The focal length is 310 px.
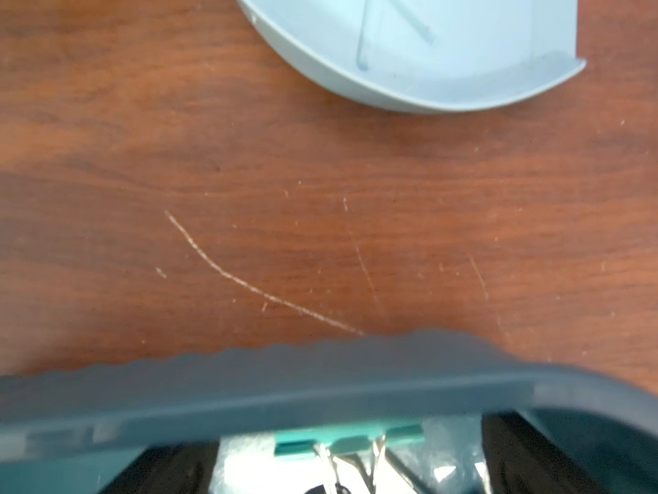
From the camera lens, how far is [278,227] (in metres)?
0.120

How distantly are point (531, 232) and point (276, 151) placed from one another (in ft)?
0.338

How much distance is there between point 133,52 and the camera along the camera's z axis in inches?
4.62

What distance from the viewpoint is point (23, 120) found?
11.8 centimetres

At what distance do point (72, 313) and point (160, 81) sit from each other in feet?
0.292

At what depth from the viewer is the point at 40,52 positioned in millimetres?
117

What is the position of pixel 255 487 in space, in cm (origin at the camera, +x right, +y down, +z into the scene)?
(-2.8, 8.5, 11.9)

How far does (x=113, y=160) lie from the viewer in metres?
0.119

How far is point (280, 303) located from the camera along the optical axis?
121mm

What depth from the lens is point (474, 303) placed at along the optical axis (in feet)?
0.398

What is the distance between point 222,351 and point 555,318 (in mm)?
129

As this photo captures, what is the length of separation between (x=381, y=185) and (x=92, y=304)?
119 millimetres

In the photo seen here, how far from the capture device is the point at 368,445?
118mm

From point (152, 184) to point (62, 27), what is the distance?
0.064 m

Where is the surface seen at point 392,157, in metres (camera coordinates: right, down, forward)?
(0.025, -0.032, 0.119)

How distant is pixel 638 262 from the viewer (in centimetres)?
12.1

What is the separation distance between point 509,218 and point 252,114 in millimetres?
105

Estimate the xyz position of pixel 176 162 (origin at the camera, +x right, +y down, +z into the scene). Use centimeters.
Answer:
(-5.8, -3.0, 11.9)
